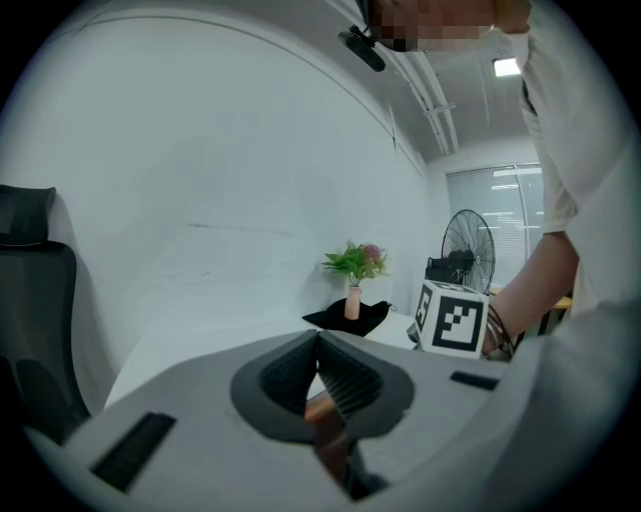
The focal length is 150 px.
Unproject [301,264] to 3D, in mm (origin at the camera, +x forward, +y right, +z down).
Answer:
(553, -68, 33)

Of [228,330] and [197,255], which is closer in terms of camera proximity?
[197,255]

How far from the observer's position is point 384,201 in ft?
3.12

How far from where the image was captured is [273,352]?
72 millimetres

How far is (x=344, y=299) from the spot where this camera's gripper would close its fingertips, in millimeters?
581

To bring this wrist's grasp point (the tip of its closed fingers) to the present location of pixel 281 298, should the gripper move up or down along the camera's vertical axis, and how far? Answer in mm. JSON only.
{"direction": "down", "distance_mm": 96}

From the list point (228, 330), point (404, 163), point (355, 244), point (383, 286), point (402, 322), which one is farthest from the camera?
point (404, 163)

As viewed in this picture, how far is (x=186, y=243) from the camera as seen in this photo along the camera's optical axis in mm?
322

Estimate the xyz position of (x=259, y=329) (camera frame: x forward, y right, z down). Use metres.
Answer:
(0.428, -0.189, 0.233)

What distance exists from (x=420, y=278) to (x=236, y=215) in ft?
6.20

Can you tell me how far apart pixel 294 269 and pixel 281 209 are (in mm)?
215

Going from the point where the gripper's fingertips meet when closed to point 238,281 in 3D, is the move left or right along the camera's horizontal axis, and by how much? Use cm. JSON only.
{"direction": "left", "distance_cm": 24.9}

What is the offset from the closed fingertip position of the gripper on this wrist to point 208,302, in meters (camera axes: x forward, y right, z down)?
(0.248, -0.320, 0.079)

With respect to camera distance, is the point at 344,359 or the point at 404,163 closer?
the point at 344,359

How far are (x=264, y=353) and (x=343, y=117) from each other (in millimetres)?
1062

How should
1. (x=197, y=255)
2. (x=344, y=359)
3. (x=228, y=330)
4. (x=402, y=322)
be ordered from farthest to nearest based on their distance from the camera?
(x=402, y=322) → (x=228, y=330) → (x=197, y=255) → (x=344, y=359)

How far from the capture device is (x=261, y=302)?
458 millimetres

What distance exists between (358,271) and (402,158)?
4.569ft

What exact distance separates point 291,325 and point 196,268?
1.126 ft

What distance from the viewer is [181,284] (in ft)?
1.03

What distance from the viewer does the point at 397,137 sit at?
3.928 ft

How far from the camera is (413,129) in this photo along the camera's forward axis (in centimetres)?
169.5

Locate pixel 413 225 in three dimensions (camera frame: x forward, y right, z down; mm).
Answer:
(1353, 924, -300)

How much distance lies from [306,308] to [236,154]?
0.59 metres

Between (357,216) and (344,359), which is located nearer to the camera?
(344,359)

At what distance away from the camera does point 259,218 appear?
44.8cm

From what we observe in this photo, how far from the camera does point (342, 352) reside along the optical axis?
7.7cm
